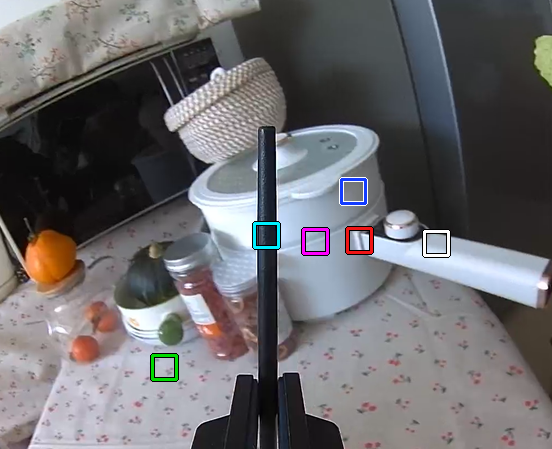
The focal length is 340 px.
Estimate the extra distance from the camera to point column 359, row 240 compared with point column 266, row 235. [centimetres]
32.0 cm.

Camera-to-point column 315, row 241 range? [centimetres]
42.6 cm.

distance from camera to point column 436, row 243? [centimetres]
37.5 cm.

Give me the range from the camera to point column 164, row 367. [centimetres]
48.8 cm.

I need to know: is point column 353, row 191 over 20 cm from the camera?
Yep.

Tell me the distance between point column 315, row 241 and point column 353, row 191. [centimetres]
6.7 cm.

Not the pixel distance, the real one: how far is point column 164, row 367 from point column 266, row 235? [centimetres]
43.7 cm.

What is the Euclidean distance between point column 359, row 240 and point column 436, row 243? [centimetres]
8.9 cm.

